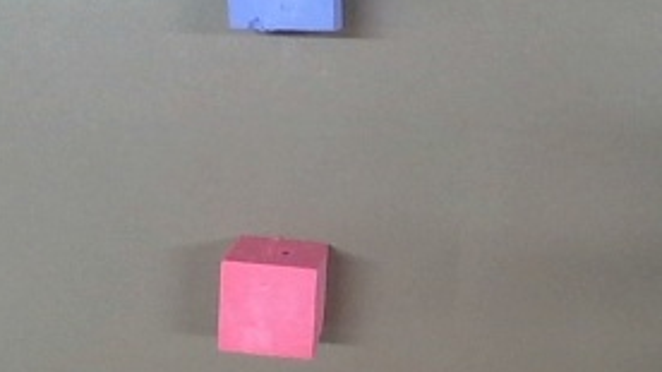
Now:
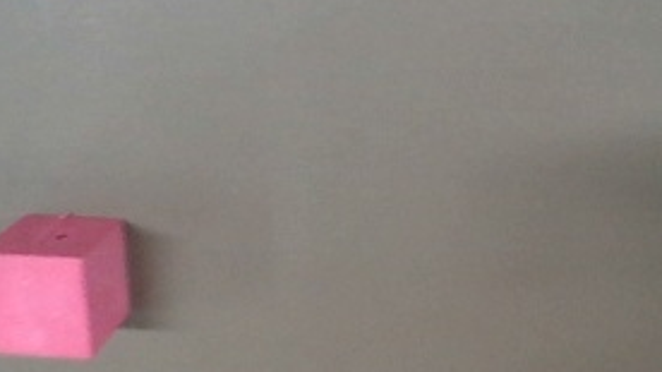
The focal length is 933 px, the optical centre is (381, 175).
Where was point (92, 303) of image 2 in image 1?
[316, 309]
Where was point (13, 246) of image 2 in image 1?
[251, 257]
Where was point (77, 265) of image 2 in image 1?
[310, 274]
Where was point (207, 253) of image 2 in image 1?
[399, 276]
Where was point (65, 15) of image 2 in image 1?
[303, 66]
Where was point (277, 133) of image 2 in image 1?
[472, 175]
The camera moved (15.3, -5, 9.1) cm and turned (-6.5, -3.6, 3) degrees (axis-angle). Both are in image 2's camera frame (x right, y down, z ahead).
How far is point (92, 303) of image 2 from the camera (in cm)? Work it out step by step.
Same point in image 1: (316, 309)
Lens distortion: small
With the camera's turn undone = (316, 309) rotated by (6.5, 3.6, -3) degrees = (379, 204)
Shift in x = 379 - 92 = 287 px
Pixels from centre = 379 - 381 = -2 px
Depth = (focal length · move right - pixels from centre · move ahead) / shift = (933 · 15.3 - (-2) · 9.1) / 287 = (14274.9 - (-18.2)) / 287 = 14293.1 / 287 = 49.8 cm
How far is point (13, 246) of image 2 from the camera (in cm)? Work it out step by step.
Same point in image 1: (251, 257)
Lens distortion: small
With the camera's turn undone = (251, 257) rotated by (6.5, 3.6, -3) degrees = (312, 156)
Shift in x = 312 - 13 = 299 px
Pixels from centre = 312 - 381 = -69 px
Depth = (focal length · move right - pixels from centre · move ahead) / shift = (933 · 15.3 - (-69) · 9.1) / 299 = (14274.9 - (-627.9)) / 299 = 14902.8 / 299 = 49.8 cm
